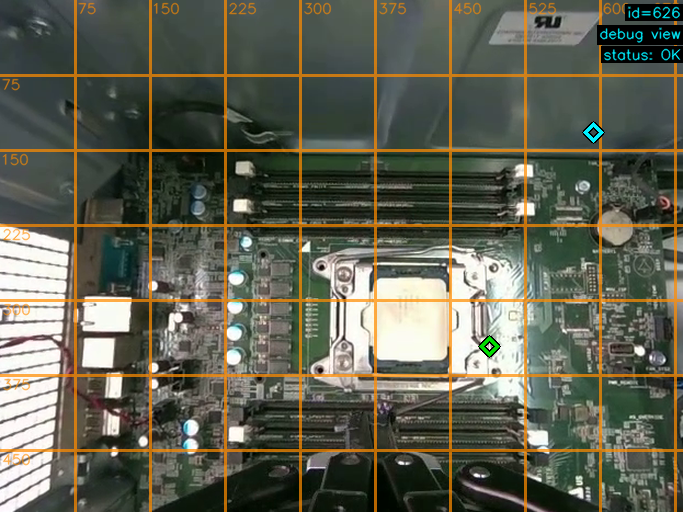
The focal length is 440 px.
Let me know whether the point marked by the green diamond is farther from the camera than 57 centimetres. No.
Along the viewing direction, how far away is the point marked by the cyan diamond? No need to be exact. From where the picture was taken, the point marked by the cyan diamond is about 22 centimetres away.
